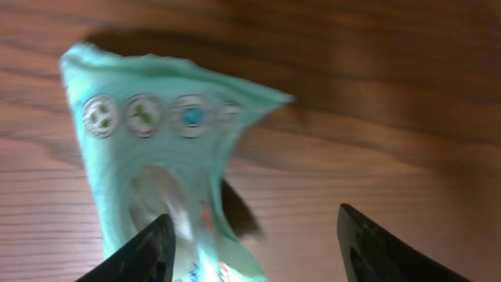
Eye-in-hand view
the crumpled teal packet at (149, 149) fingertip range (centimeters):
5
